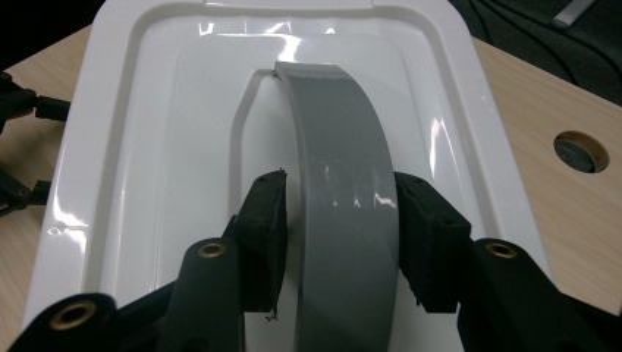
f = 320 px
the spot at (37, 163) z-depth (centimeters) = 31.7
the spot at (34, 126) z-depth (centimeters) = 34.0
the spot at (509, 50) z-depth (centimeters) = 129.3
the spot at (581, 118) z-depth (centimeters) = 33.5
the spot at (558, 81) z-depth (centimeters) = 36.0
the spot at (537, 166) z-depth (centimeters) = 30.6
